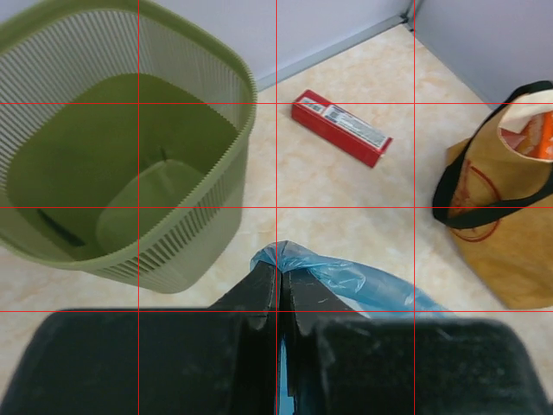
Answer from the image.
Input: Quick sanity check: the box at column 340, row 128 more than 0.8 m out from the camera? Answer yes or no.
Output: No
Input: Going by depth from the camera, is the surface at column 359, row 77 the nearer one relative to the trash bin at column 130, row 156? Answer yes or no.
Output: No
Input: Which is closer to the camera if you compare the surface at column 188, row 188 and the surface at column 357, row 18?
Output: Of the surface at column 188, row 188 and the surface at column 357, row 18, the camera is closer to the surface at column 188, row 188.
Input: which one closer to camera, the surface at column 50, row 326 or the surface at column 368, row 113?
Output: Of the surface at column 50, row 326 and the surface at column 368, row 113, the one in front from the camera's view is the surface at column 50, row 326.
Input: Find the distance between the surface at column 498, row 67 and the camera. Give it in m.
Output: The depth of the surface at column 498, row 67 is 0.710 m.
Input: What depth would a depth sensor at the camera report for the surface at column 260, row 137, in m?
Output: The picture puts the surface at column 260, row 137 at a depth of 0.633 m.
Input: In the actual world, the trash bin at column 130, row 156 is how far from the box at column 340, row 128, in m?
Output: Taking depth into account, the trash bin at column 130, row 156 and the box at column 340, row 128 are 0.354 m apart.
